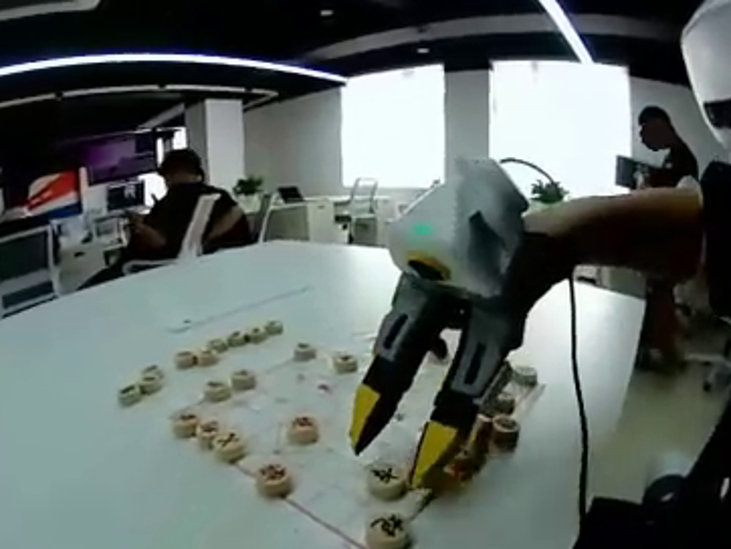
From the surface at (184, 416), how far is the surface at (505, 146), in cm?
About 477.7 centimetres apart.

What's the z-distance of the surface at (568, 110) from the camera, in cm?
It's 403.2 centimetres away.

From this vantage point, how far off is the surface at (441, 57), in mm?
About 4630 millimetres.

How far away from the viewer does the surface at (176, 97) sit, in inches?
216.4 inches, roughly.

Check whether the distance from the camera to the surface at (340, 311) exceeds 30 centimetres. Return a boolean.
true

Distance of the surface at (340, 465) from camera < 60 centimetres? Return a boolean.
true

